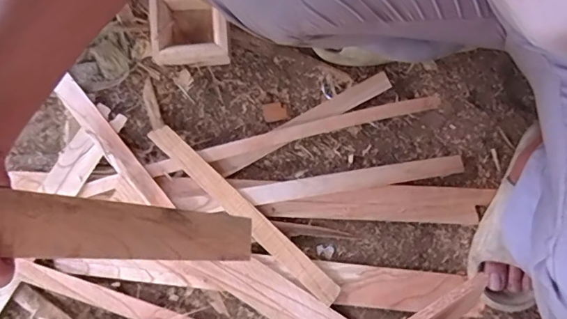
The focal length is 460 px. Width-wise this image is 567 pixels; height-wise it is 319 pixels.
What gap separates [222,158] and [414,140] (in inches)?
12.05

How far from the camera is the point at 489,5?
44.8 cm

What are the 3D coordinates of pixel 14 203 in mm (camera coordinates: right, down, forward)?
(-225, 36, 384)

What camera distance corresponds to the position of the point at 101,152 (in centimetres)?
70.1

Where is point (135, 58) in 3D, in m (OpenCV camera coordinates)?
(-0.239, -0.163, 0.742)

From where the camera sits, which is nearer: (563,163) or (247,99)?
(563,163)

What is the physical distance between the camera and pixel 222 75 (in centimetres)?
75.5

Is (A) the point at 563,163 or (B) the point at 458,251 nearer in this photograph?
(A) the point at 563,163

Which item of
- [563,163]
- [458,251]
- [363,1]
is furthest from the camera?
[458,251]

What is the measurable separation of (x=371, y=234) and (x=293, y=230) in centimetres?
11.9

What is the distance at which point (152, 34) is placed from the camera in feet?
2.341

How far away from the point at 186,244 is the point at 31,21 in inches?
10.45

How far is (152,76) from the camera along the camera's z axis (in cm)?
74.9

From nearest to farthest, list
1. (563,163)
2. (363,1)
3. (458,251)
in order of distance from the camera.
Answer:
(563,163) < (363,1) < (458,251)

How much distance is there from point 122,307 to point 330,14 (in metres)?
0.507

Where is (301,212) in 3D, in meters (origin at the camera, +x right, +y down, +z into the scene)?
(0.027, 0.081, 0.699)

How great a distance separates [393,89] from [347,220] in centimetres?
22.6

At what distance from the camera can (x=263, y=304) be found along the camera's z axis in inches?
26.35

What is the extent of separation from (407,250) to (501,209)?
14.5 centimetres

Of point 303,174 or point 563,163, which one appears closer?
point 563,163

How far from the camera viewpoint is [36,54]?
1.245ft

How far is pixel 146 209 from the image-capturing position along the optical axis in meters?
0.479

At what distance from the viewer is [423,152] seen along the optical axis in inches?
28.87
